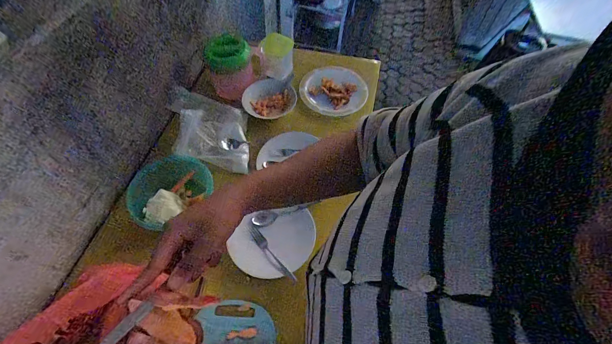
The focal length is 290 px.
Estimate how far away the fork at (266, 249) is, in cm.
66.5
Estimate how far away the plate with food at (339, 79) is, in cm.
94.4
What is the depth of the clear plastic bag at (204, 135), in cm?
79.5
